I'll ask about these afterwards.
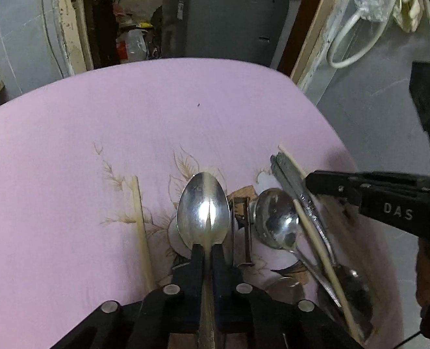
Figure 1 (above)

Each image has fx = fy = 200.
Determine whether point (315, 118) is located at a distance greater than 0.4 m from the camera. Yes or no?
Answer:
No
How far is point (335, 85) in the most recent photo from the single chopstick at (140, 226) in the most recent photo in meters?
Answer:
0.799 m
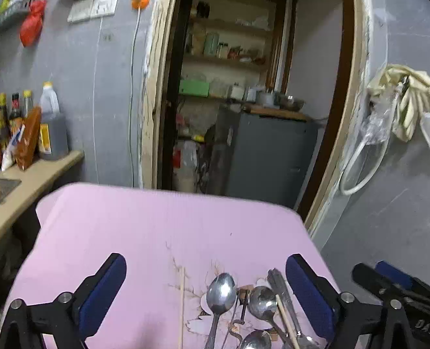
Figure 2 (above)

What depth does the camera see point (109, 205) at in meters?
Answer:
0.301 m
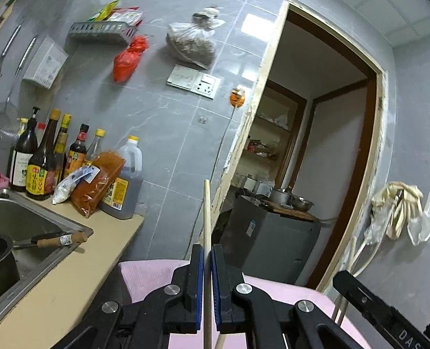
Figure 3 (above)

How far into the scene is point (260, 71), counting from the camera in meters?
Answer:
0.682 m
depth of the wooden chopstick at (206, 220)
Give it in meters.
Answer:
0.136 m
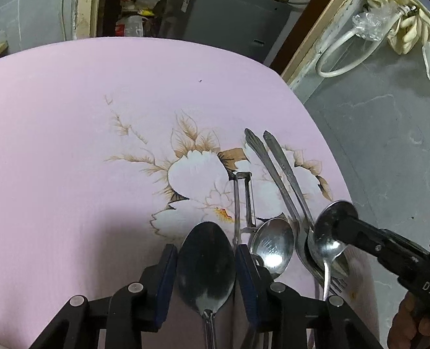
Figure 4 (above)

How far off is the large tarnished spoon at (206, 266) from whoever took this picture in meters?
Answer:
0.105 m
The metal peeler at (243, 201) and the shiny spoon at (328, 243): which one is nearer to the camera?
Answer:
The shiny spoon
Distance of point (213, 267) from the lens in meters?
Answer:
0.106 m
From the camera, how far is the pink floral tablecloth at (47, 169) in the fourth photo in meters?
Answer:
0.112 m
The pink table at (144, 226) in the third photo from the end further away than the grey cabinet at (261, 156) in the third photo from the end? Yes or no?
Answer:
No
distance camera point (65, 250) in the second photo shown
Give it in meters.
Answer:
0.213 m
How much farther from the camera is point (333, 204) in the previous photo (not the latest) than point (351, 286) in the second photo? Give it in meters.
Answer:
0.621 m
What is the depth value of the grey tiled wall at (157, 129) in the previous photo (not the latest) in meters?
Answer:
0.640 m
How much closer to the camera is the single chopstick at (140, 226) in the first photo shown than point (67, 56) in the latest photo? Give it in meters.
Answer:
0.020 m
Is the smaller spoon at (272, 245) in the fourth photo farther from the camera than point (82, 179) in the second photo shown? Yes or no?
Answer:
No
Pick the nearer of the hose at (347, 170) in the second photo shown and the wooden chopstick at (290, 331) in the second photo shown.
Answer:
The wooden chopstick
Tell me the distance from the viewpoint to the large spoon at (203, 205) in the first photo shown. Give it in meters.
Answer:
0.126 m
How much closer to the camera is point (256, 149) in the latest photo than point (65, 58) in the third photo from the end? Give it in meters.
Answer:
0.232 m
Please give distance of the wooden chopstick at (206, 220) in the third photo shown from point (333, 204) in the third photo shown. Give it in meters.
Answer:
1.358 m
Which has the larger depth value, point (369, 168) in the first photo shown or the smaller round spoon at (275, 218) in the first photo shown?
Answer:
Point (369, 168) in the first photo shown
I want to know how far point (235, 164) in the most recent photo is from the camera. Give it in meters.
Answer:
0.174 m
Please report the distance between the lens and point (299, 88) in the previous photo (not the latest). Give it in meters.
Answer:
1.953 m
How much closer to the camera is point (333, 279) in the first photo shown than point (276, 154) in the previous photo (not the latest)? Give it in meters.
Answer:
1.988 m
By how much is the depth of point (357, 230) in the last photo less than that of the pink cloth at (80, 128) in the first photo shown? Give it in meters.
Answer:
0.041 m
